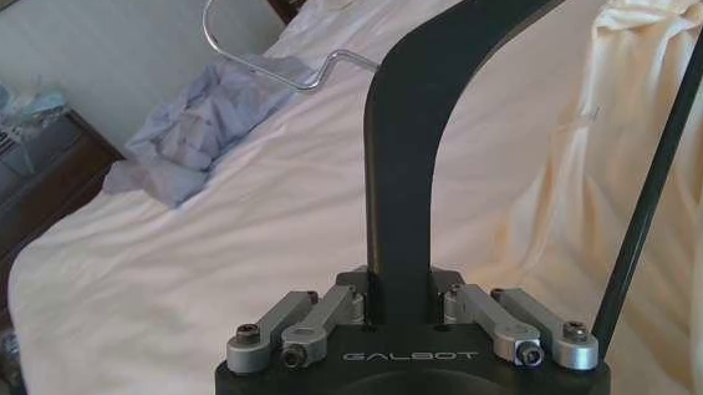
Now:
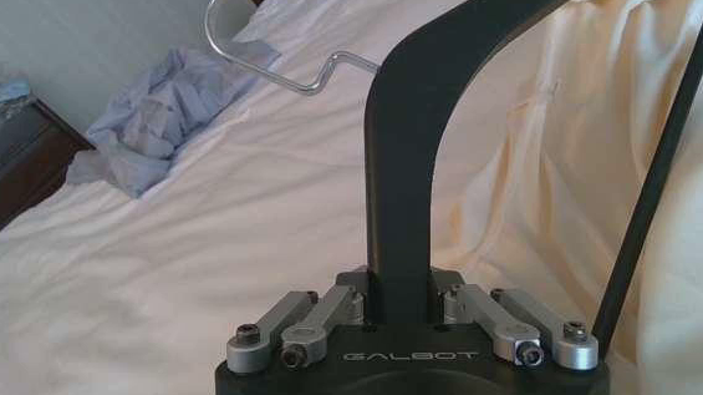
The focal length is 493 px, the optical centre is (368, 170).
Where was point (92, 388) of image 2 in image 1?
[142, 390]
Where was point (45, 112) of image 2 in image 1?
[78, 122]
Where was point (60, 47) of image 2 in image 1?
[94, 60]
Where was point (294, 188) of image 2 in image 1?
[335, 203]
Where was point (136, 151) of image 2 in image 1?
[175, 163]
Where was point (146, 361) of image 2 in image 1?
[194, 366]
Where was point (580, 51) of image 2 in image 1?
[620, 77]
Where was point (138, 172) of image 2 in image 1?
[177, 183]
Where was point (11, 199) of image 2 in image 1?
[45, 206]
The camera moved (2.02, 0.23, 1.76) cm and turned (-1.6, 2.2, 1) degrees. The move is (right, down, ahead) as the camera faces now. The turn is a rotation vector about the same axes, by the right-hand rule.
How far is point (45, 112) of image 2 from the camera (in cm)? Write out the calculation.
In image 1: (78, 122)
Lens distortion: small
Without the rotation = (78, 122) rotated by (1.6, -2.2, -1) degrees = (50, 112)
Disparity in x = 50 - 45 = 5 px, too small to triangulate
Depth ≈ 235.0 cm
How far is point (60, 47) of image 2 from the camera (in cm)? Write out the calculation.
In image 1: (94, 60)
Lens distortion: small
Without the rotation = (94, 60) rotated by (1.6, -2.2, -1) degrees = (65, 48)
Disparity in x = 65 - 60 = 5 px, too small to triangulate
Depth ≈ 275.9 cm
